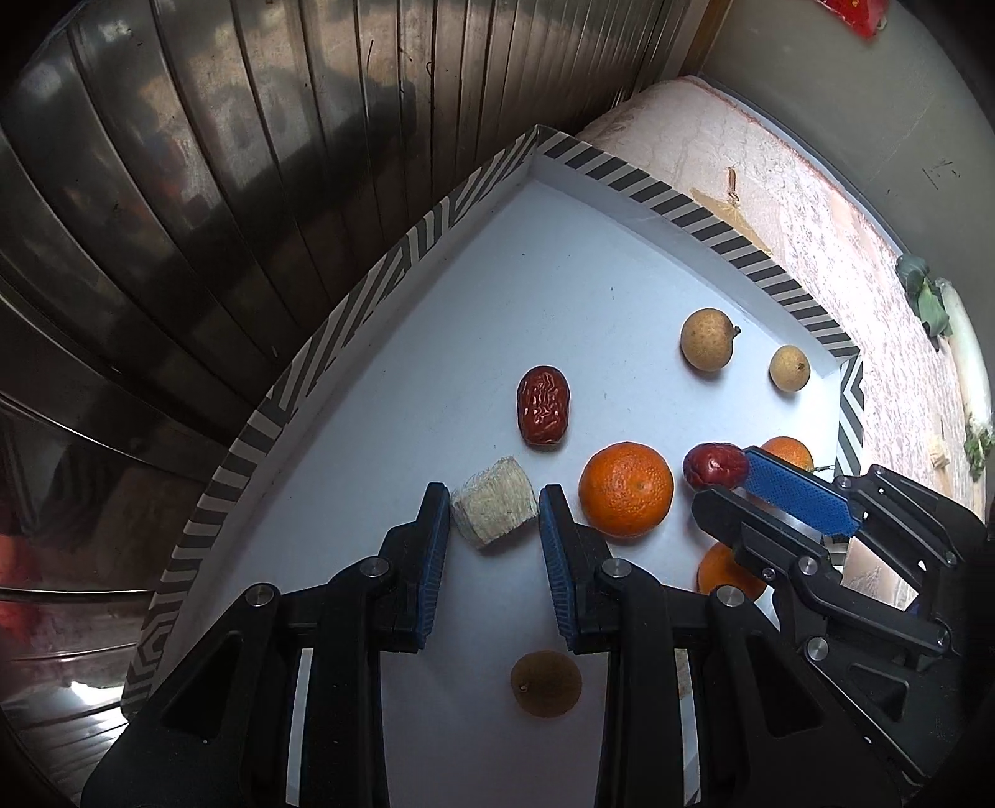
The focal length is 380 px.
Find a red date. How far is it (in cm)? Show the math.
Position in the image: (544, 394)
Opposite edges: (543, 365), (543, 447)
Apparent span = 447 − 365 = 82 px
Real span ≈ 2.9 cm
Distance from the camera = focal length × real span / apparent span = 380 × 2.9 / 82 = 13.4 cm
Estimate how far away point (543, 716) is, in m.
0.094
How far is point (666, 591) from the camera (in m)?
0.072
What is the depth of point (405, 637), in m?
0.066
